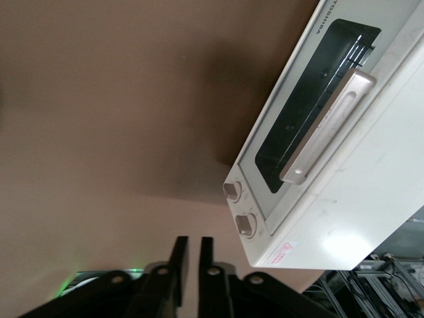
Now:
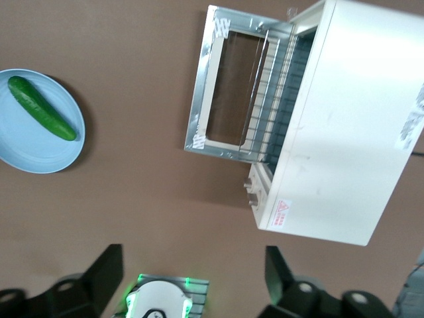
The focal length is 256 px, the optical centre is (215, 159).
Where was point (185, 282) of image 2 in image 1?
[133, 272]
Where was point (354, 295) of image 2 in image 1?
on the gripper
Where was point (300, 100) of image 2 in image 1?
[356, 137]
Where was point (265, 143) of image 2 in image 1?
[257, 143]
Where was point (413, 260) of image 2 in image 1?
hidden
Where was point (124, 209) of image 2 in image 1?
[55, 205]
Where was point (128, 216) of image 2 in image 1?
[60, 214]
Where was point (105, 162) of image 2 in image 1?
[20, 147]
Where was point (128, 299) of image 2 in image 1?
hidden
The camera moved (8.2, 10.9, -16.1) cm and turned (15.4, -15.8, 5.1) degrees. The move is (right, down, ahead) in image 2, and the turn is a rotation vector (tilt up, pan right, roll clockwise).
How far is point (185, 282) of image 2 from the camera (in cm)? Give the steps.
Same point in image 1: (133, 272)
Lens distortion: small
Corrected for the turn = (133, 272) rotated by (-15.4, 15.8, -5.1) degrees = (214, 365)
Disparity in y = 365 - 282 = 83 px
Pixels from centre = 365 - 159 = 206 px
Depth = (focal length * move down - pixels from centre * move ahead) / disparity = (256 * 10.9 - 206 * (-16.1)) / 83 = (2790.4 - (-3316.6)) / 83 = 6107 / 83 = 73.6 cm
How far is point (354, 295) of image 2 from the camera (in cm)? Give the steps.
Same point in image 1: it moves with the camera, so can't triangulate
Depth: about 9.1 cm
